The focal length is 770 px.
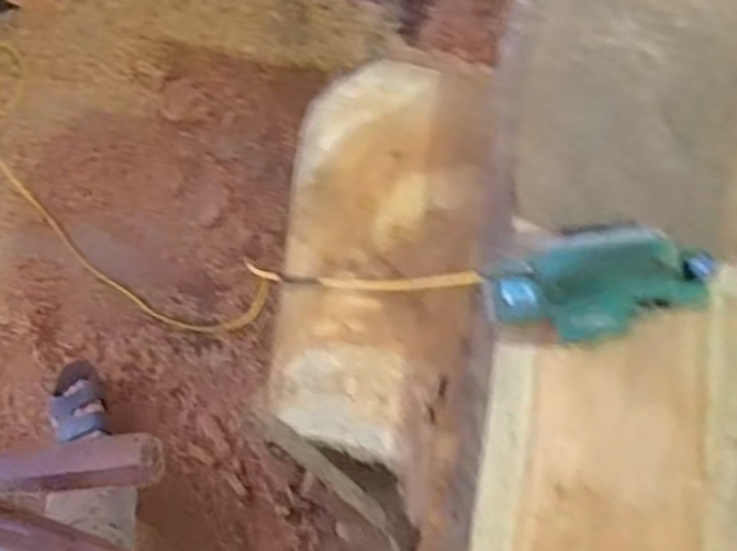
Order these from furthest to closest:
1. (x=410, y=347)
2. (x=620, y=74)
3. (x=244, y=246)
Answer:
(x=244, y=246), (x=620, y=74), (x=410, y=347)

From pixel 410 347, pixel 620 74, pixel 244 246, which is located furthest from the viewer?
pixel 244 246

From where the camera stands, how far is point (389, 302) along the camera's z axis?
3.763 feet

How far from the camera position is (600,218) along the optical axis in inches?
47.43

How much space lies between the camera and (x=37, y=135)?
4.763 ft

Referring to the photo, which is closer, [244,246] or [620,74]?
[620,74]

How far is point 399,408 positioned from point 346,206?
30.1 cm

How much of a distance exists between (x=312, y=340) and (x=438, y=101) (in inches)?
17.09

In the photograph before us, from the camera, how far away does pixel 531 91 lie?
1.254 meters

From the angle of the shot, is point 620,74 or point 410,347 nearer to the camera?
point 410,347

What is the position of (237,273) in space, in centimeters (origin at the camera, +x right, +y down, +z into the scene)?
(-25.3, -0.1, 145.9)

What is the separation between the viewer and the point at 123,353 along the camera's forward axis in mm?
1359

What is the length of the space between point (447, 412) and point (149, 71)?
0.924m

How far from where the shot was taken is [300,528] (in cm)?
132.5

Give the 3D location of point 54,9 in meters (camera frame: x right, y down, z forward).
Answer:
(-0.610, -0.515, 1.463)

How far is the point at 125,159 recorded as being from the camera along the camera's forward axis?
1481 millimetres

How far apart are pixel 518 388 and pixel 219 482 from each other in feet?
1.820

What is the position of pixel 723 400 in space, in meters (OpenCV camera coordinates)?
(0.439, 0.172, 1.127)

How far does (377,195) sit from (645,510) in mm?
546

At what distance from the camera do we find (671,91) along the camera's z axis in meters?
1.276

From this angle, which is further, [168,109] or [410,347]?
[168,109]

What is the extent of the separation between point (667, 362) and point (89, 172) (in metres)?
1.019

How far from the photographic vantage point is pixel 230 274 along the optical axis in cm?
145.6
